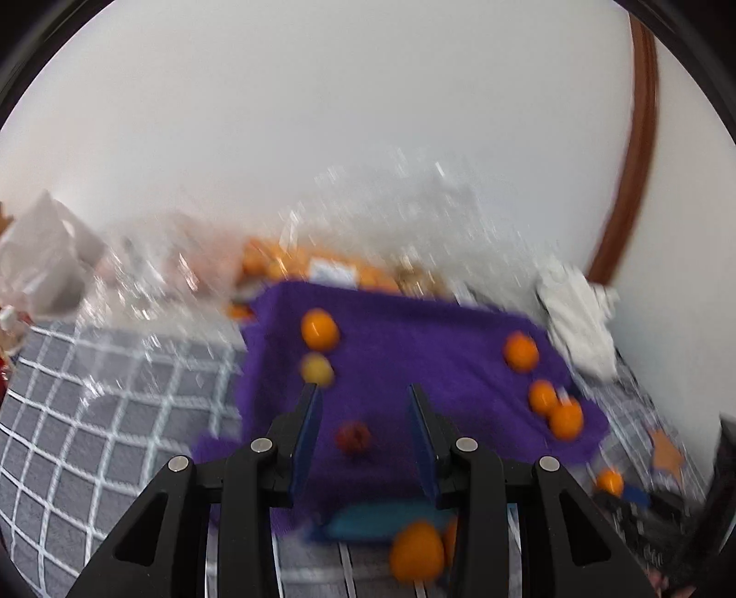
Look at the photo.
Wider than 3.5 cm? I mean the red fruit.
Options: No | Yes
No
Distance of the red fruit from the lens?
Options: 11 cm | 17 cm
17 cm
